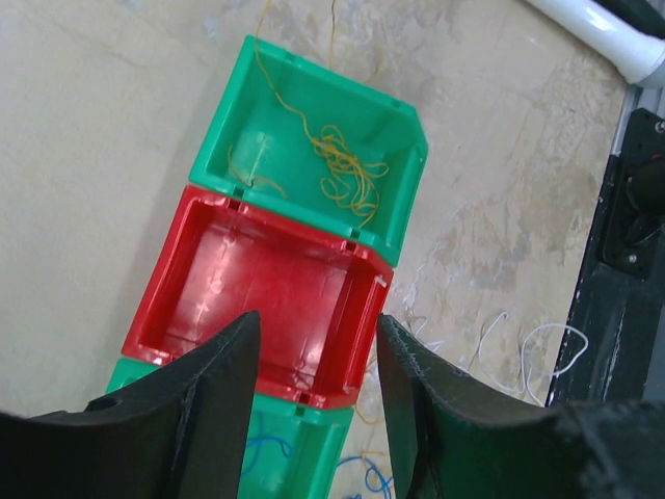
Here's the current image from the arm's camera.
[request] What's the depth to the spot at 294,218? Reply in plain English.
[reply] 11.5 inches from the camera.
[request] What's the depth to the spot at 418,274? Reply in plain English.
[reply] 15.7 inches from the camera.
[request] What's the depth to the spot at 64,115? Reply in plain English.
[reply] 13.1 inches from the camera.
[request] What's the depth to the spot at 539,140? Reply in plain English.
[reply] 17.8 inches from the camera.
